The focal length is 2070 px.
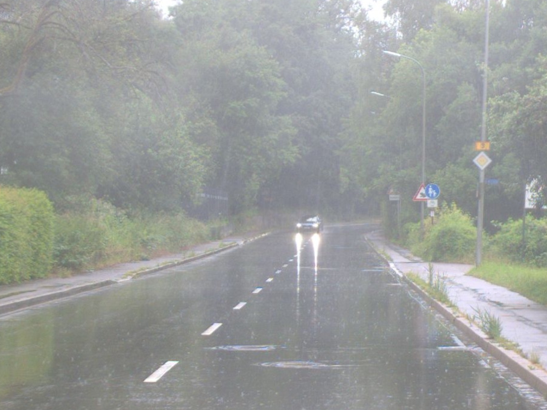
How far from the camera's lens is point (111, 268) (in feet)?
192

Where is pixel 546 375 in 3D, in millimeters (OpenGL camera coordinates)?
(2691, -1668, -20279)

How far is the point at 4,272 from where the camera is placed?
144 feet

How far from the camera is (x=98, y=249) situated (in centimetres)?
5863

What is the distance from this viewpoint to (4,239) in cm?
4263

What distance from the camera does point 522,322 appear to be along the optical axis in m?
26.9

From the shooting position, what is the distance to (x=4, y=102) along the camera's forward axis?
6791 cm

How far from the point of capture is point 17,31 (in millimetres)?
66913

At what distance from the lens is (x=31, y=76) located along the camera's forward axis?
6616 centimetres

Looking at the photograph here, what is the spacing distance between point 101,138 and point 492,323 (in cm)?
3772

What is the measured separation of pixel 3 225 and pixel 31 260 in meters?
4.43

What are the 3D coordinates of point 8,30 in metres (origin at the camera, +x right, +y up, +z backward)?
(-8.01, 5.22, -62.81)

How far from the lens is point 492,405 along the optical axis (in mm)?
58994

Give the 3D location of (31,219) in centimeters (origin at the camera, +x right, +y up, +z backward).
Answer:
(-542, -32, -4654)
